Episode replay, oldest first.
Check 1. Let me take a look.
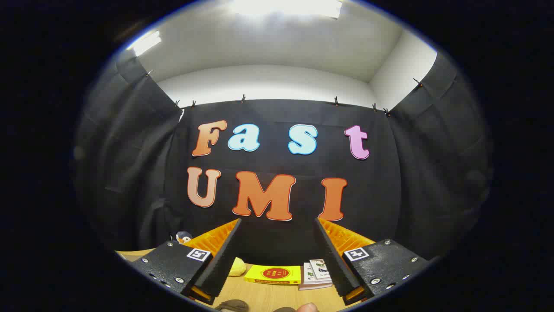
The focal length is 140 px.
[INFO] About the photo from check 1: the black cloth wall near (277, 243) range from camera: 68.9 cm
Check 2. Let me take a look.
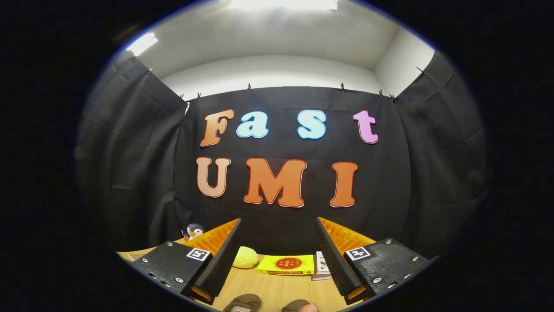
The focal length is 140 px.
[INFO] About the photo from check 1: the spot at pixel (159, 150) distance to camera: 87.6 cm
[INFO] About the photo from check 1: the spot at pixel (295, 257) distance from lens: 64.3 cm
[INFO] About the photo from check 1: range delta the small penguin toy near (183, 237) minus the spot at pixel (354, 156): -36.2 cm
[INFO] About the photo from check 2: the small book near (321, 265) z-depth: 43.5 cm
